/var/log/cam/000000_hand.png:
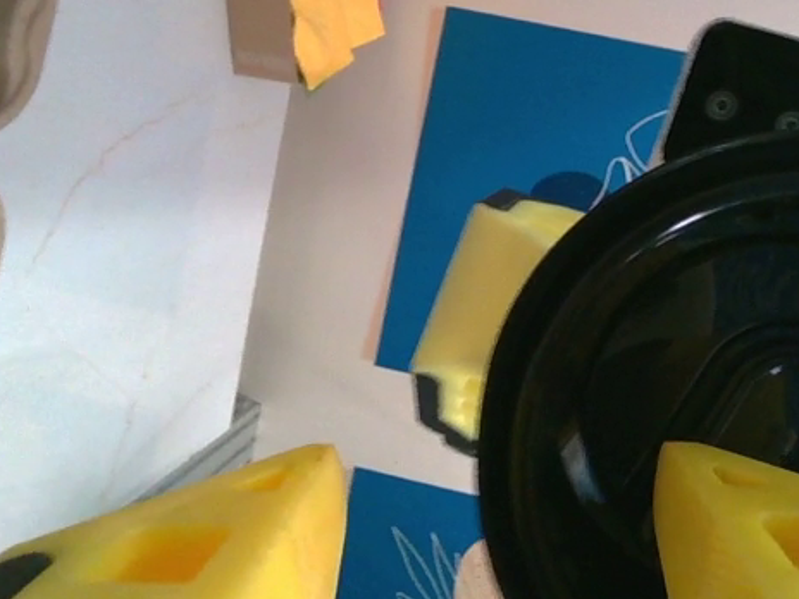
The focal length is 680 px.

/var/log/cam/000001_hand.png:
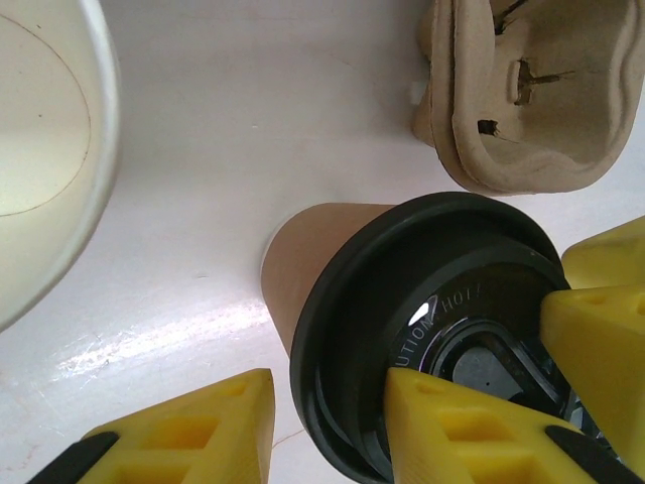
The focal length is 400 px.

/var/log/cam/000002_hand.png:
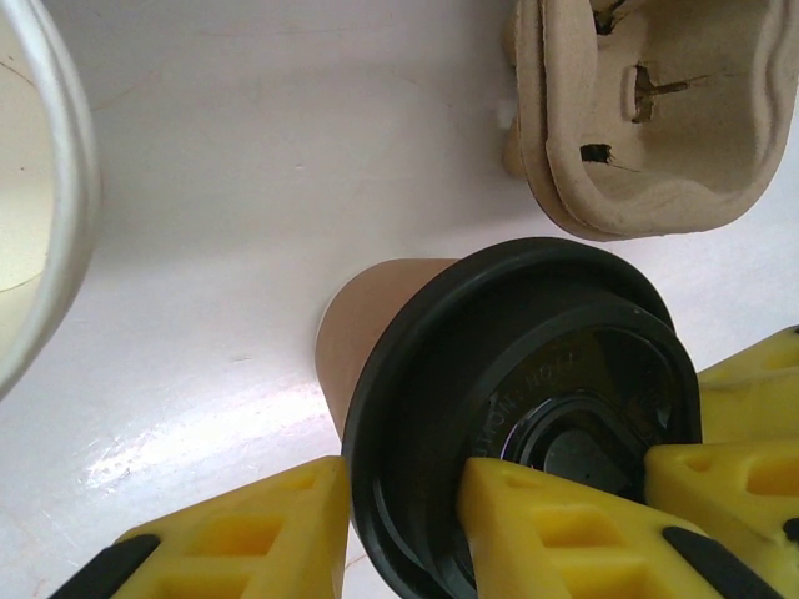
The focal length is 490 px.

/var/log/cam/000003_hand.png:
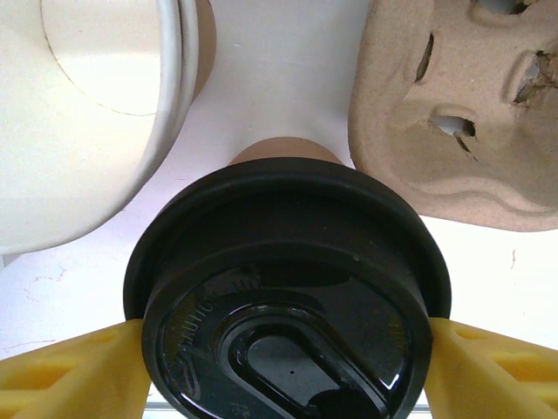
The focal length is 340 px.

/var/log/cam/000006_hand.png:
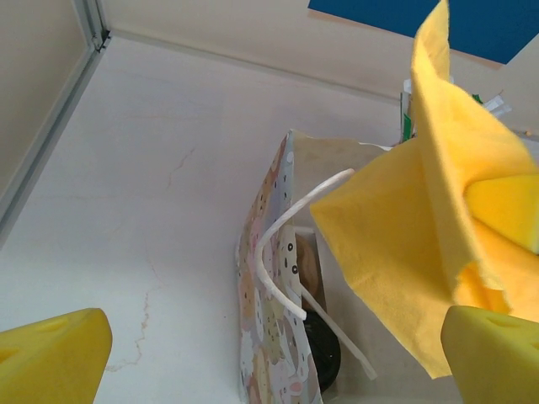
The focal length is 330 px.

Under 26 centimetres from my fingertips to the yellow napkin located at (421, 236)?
Yes
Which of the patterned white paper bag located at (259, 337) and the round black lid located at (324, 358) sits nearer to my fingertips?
patterned white paper bag
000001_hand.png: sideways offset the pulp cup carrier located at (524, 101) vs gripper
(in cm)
right: 10.1
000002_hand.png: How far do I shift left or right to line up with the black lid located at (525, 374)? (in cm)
right: 2.1
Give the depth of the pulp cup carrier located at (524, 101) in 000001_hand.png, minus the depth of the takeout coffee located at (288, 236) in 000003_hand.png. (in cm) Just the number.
13.4
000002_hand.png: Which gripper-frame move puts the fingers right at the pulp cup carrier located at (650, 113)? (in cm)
right: 9.7, up: 5.4 and forward: 13.9
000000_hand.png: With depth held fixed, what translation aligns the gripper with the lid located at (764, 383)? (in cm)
right: 4.0 and up: 0.7
